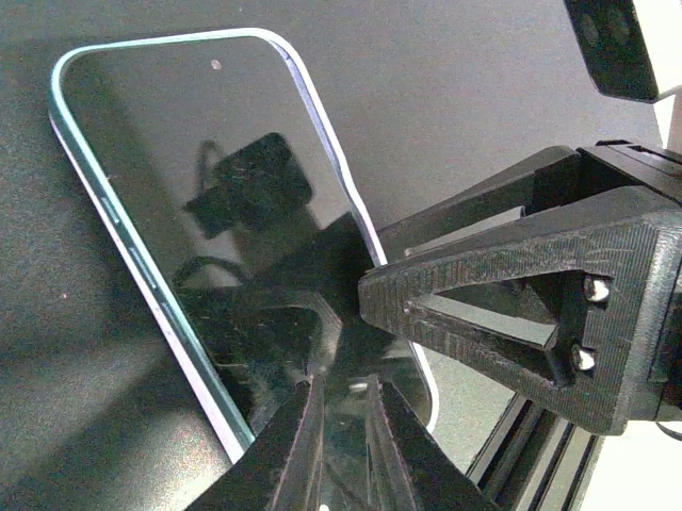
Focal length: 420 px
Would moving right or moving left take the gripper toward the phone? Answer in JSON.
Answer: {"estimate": "left"}
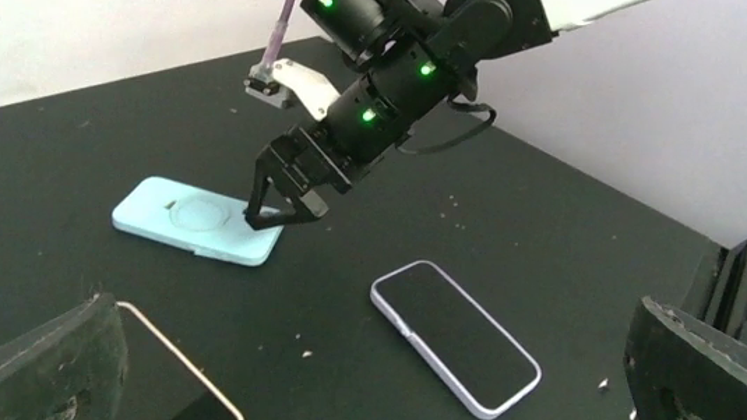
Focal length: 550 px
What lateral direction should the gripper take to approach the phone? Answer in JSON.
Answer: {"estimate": "right"}
